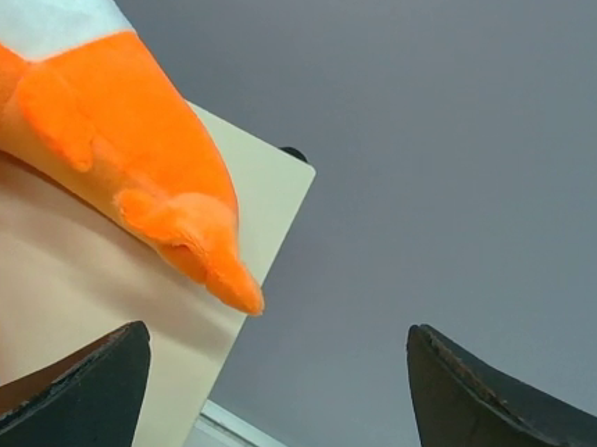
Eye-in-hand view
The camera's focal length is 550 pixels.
**if the hand moves 0.8 inches straight ahead, does it still fall short of the cream board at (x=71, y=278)
Answer yes or no.**
Yes

**How far apart sideways are the gripper tips and the cream board, and in what direction?**
Left by 3.3 inches

